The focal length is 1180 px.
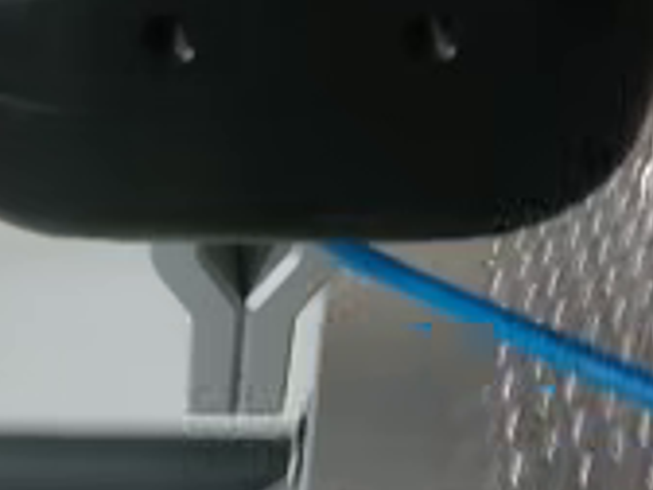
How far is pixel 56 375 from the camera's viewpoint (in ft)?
4.996

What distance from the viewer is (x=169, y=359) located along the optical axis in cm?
154.1

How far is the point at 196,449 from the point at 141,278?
1.289 m

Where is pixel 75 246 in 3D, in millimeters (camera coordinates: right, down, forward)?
(-379, 1, 1770)

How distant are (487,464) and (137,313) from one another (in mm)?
1289

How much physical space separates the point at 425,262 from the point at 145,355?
1.111m

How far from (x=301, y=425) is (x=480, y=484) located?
7.1 centimetres

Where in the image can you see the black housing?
(285, 1)

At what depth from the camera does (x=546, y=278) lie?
1.522ft

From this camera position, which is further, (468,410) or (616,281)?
(616,281)

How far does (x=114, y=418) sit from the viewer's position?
144.4 cm

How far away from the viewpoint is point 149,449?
430 millimetres

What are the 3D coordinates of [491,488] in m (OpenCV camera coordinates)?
(0.050, 0.075, 0.371)

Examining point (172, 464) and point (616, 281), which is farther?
point (616, 281)

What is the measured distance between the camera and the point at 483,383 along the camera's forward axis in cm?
41.4

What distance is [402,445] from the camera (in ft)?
1.275

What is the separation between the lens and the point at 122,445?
0.432 meters
